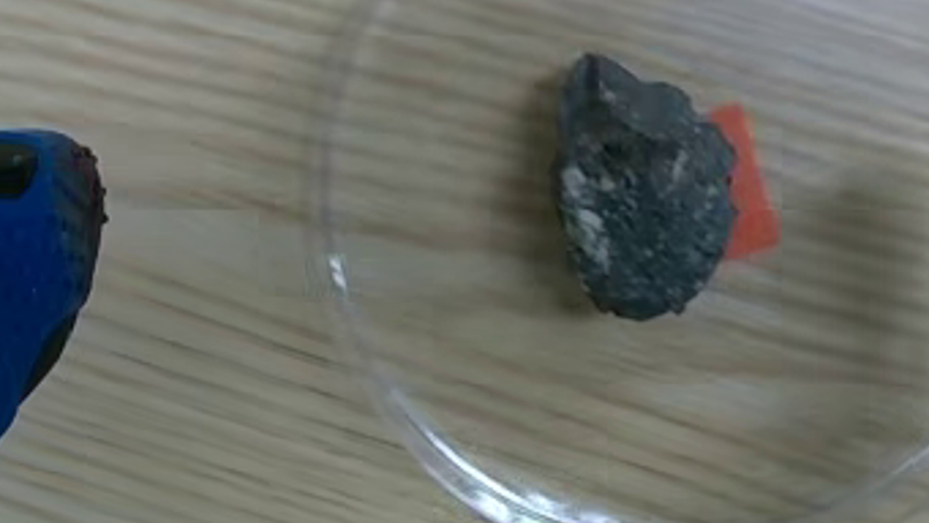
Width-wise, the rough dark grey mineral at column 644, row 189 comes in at 1.9 cm.
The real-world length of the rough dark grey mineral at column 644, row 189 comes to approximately 2.8 cm.
